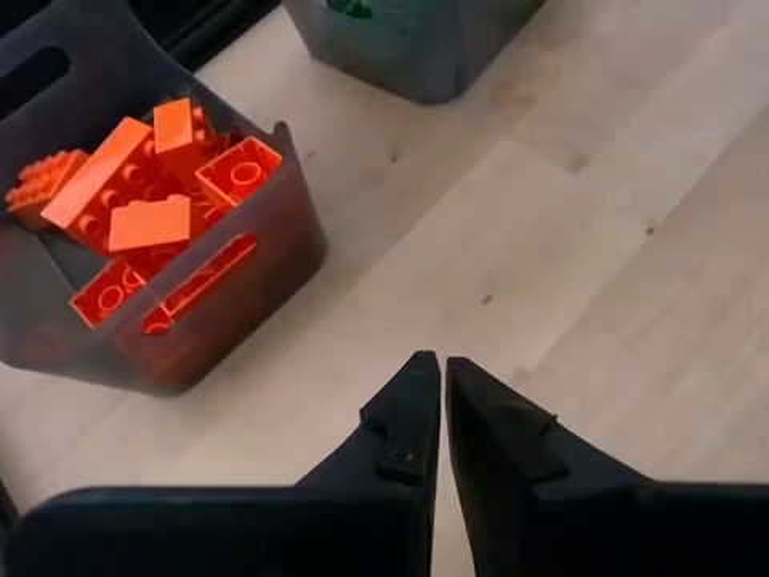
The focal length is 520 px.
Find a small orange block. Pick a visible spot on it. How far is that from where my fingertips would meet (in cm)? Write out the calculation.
Where the fingertips would meet: pixel (436, 386), depth ≈ 11.0 cm
Small orange block: pixel (122, 175), depth ≈ 25.2 cm
Forward = object depth − fingertip depth = 25.2 − 11.0 = 14.2 cm
Right of the fingertips ≈ -14.0 cm
Down from the fingertips ≈ -7.8 cm
Distance = √(forward² + right² + down²) = √(14.2² + (-14.0)² + (-7.8)²) = 21.4 cm
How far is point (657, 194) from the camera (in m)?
0.253
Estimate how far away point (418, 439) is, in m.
0.069
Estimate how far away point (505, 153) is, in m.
0.281
